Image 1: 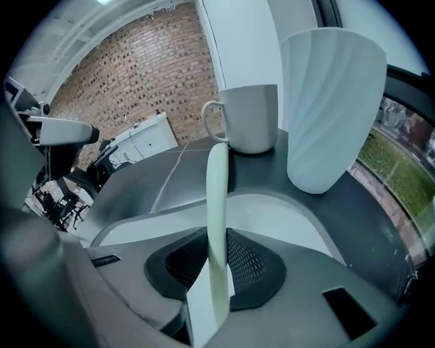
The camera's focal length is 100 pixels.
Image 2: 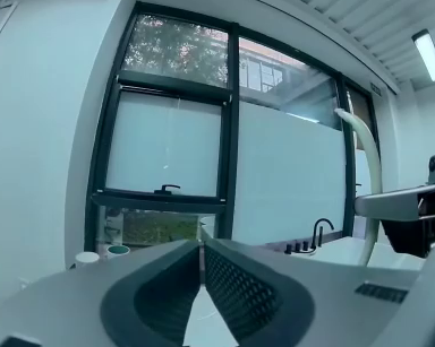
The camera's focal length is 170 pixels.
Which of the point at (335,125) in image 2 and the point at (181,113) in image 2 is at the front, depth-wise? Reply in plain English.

The point at (181,113) in image 2 is the nearer one.

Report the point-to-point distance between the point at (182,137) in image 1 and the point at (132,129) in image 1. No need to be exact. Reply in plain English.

The distance is about 1.2 m.

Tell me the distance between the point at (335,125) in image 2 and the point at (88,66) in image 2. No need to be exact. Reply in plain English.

My estimate is 3.2 m.

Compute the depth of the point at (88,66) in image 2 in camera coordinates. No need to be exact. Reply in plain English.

I'd say 0.9 m.

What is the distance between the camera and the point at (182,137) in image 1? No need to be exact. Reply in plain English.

The depth is 2.5 m.

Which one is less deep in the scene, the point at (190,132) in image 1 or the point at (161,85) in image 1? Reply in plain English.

The point at (161,85) in image 1 is nearer.

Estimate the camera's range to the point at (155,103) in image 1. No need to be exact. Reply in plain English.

About 1.8 m.

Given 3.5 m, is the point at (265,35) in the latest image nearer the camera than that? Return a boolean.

True

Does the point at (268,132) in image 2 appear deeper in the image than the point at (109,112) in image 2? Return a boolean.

True

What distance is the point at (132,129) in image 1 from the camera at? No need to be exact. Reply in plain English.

Around 1.5 m.

